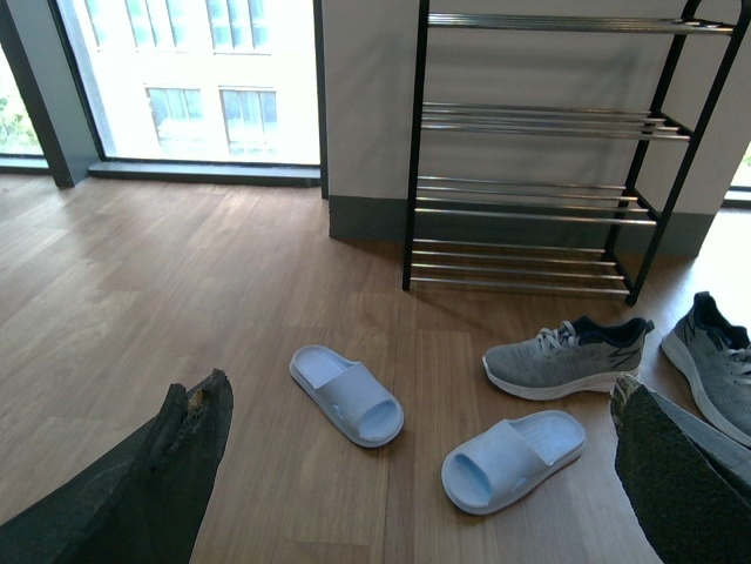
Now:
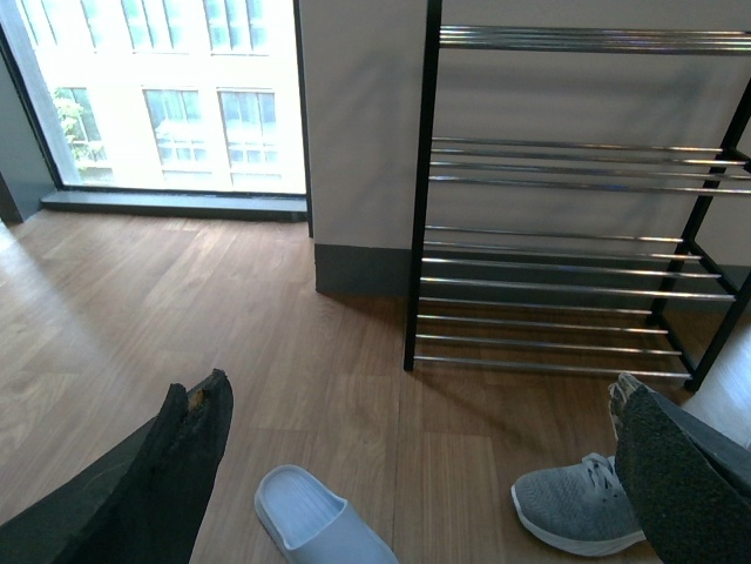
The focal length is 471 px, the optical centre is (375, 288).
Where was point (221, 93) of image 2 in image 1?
[223, 91]
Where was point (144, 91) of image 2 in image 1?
[147, 89]
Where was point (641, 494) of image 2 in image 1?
on the gripper
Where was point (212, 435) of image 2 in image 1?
on the gripper
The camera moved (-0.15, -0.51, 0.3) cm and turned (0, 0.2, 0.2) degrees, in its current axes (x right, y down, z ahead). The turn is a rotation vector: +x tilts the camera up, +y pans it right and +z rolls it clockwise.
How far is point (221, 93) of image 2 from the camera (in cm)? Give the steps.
In image 1: (223, 91)
Lens distortion: small
Without the rotation = (223, 91) rotated by (0, -0.2, -0.2) degrees = (220, 91)
Parallax in y = 91 - 93 = -2 px, too small to triangulate
Depth by eye ≈ 145.7 cm
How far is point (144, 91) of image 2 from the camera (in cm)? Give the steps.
In image 1: (147, 89)
Lens distortion: small
Without the rotation = (147, 89) rotated by (0, -0.2, -0.2) degrees = (144, 89)
Parallax in y = 89 - 91 = -2 px, too small to triangulate
Depth by eye ≈ 146.9 cm
